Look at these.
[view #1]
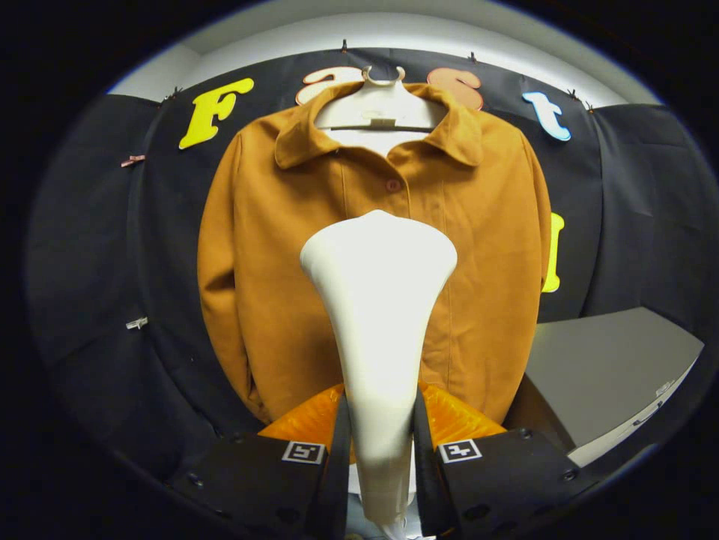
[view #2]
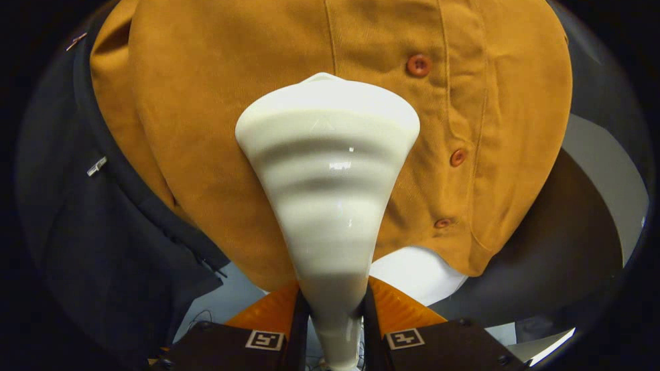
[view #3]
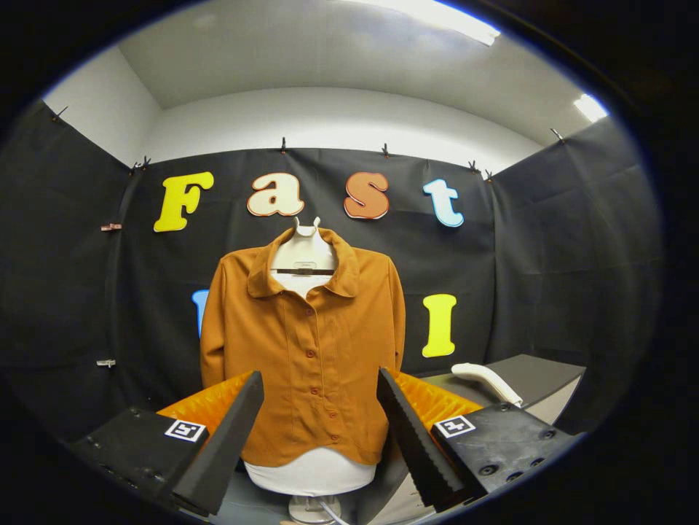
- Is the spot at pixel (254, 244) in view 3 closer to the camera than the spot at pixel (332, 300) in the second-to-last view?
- No
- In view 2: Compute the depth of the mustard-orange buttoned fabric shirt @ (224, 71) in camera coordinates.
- About 9.6cm
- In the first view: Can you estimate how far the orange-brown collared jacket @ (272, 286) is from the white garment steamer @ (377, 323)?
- About 16.2cm
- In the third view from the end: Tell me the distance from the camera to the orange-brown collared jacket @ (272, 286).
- About 24.2cm
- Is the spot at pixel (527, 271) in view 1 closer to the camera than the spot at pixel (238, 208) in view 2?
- No
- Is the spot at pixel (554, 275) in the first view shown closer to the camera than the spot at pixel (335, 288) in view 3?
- No
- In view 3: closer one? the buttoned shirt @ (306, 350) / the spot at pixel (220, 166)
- The buttoned shirt @ (306, 350)
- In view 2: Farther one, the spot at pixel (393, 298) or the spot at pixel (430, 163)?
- The spot at pixel (430, 163)
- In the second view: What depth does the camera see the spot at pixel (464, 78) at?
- About 10.6cm
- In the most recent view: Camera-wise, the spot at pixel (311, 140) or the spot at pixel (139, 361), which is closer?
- The spot at pixel (139, 361)
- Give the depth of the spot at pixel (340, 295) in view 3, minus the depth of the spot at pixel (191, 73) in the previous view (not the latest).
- 37.2cm
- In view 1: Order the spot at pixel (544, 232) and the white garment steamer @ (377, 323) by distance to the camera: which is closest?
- The white garment steamer @ (377, 323)
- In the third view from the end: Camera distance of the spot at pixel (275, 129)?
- About 22.8cm
